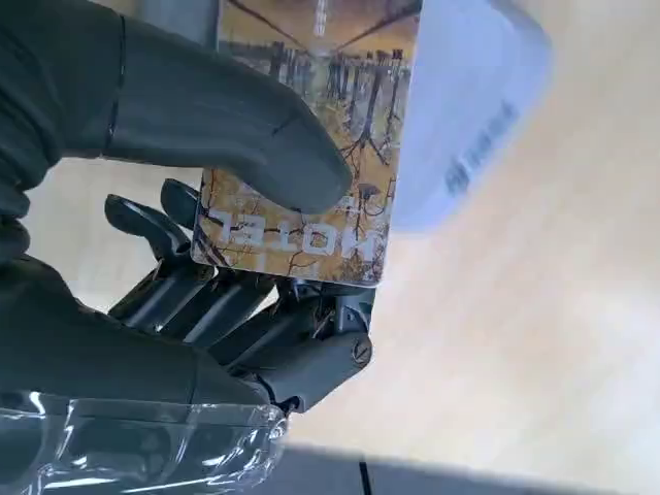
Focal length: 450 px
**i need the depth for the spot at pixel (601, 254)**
232 millimeters

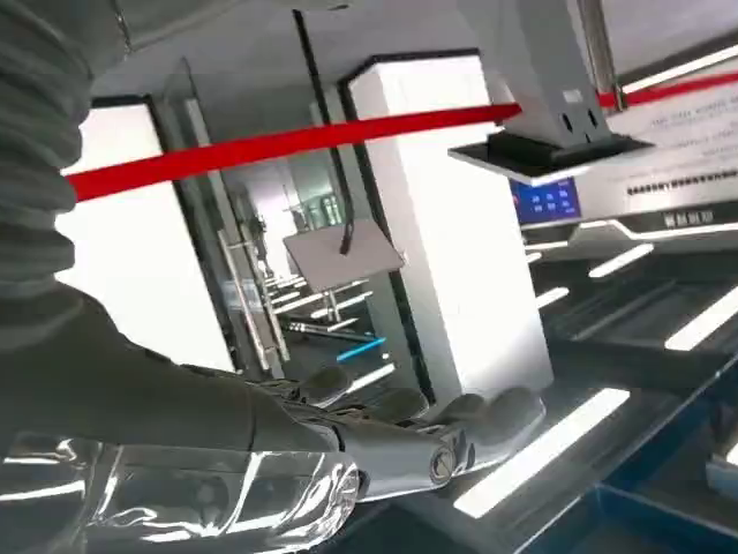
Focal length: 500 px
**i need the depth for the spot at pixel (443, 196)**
3850 millimeters

